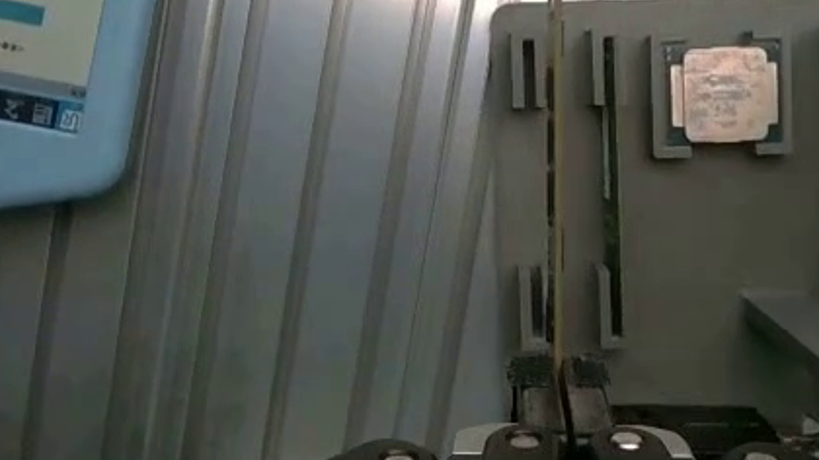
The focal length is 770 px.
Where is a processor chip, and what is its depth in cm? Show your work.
Position in the image: (730, 102)
Opposite edges: (683, 94), (777, 94)
Size in the image = 777 - 683 = 94 px
Real size ≈ 4.3 cm
Distance from the camera = focal length × real size / size in the image = 770 × 4.3 / 94 = 35.2 cm
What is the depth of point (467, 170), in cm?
37.2
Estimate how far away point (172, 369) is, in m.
0.38
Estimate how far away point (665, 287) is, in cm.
36.6
